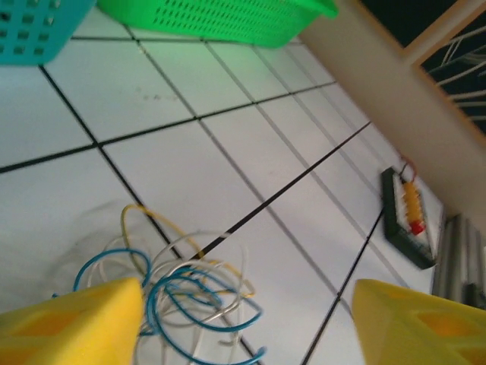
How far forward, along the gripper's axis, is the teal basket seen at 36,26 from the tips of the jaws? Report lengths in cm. approx. 12.2 cm
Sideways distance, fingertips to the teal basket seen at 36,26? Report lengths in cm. 11.9 cm left
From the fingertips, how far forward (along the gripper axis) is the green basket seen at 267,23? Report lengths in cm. approx. 36.5 cm
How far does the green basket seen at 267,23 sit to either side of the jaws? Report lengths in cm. 3.0 cm right
